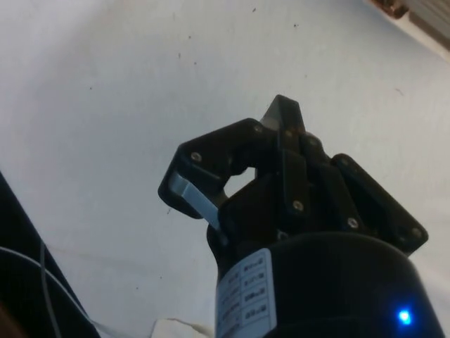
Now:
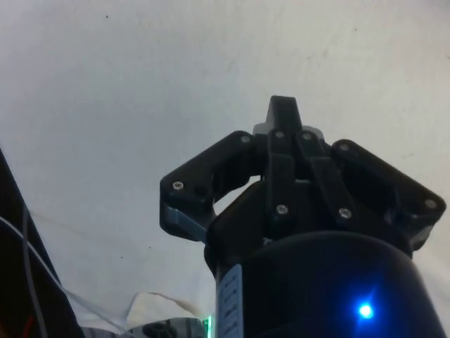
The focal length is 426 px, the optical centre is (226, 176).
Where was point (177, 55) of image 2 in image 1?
[158, 111]
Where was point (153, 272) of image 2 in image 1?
[168, 299]
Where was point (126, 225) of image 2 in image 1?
[137, 259]
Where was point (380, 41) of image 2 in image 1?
[333, 83]
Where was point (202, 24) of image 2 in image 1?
[175, 84]
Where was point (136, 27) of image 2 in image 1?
[120, 92]
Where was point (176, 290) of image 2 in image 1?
[191, 315]
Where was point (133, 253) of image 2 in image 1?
[147, 283]
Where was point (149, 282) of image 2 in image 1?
[165, 309]
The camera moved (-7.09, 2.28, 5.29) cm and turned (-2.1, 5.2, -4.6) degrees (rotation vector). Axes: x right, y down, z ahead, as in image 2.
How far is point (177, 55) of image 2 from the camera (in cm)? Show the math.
Same point in image 1: (158, 111)
Lens distortion: small
Without the rotation = (158, 111) rotated by (2.1, -5.2, 4.6) degrees = (123, 87)
Parallax in x = 123 - 177 = -54 px
Pixels from centre = 123 - 226 = -103 px
Depth = (focal length × move right - pixels from centre × move ahead) / parallax = (426 × (-7.09) - (-103) × 5.29) / (-54) = (-3020.34 - (-544.87)) / (-54) = -2475.47 / (-54) = 45.8 cm
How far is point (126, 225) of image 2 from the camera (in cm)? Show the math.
Same point in image 1: (137, 259)
Lens distortion: small
Without the rotation = (137, 259) rotated by (2.1, -5.2, 4.6) degrees = (91, 236)
Parallax in x = 91 - 126 = -35 px
Pixels from centre = 91 - 226 = -135 px
Depth = (focal length × move right - pixels from centre × move ahead) / parallax = (426 × (-7.09) - (-135) × 5.29) / (-35) = (-3020.34 - (-714.15)) / (-35) = -2306.19 / (-35) = 65.9 cm
